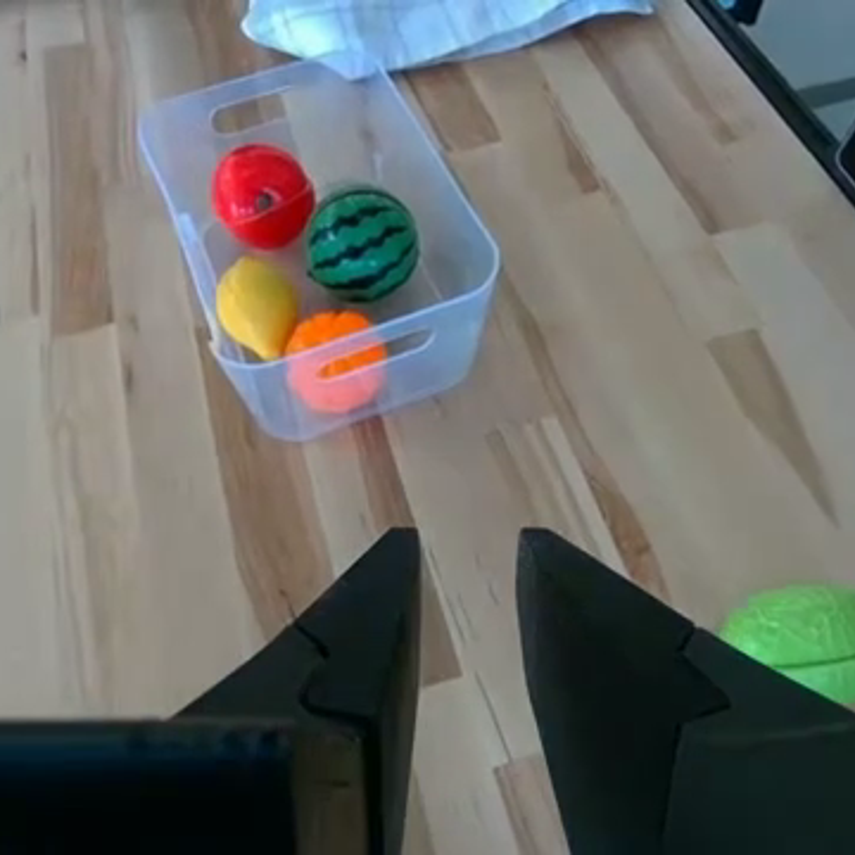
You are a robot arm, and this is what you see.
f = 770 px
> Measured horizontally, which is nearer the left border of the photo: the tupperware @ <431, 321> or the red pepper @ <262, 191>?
the red pepper
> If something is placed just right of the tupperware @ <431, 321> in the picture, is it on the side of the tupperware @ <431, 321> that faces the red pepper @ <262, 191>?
no
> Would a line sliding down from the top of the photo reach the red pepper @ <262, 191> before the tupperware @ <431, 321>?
yes
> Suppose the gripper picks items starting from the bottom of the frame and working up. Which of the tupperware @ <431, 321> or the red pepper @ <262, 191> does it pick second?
the red pepper
